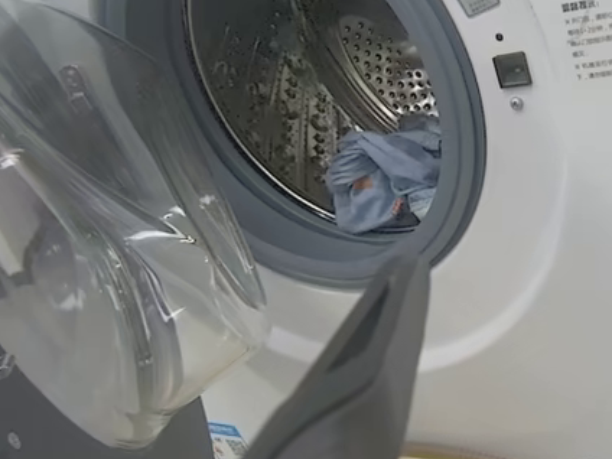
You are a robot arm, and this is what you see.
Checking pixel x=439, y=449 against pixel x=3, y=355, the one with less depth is pixel x=3, y=355.
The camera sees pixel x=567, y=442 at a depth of 55 centimeters.
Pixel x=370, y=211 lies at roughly 67 centimeters from the camera.
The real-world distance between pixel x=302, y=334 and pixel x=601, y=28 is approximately 42 centimeters.
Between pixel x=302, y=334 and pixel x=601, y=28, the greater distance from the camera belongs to pixel x=302, y=334.
